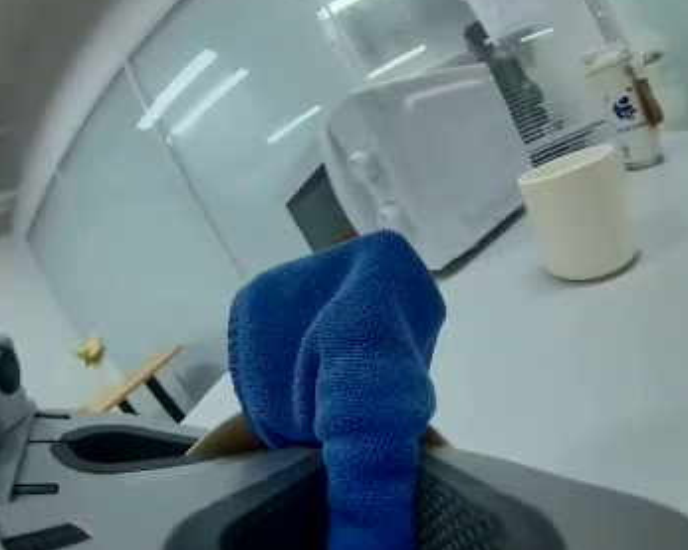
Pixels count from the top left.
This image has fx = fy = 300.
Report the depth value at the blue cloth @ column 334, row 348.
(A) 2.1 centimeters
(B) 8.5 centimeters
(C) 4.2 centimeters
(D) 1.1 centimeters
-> B
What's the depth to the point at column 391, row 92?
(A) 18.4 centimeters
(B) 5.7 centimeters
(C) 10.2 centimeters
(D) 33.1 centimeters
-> D
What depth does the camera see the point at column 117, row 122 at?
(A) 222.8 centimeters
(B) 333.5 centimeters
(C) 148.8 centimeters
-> C
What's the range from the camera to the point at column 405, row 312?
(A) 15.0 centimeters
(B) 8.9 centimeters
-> B
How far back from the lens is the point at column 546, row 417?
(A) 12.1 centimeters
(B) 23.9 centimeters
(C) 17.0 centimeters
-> A
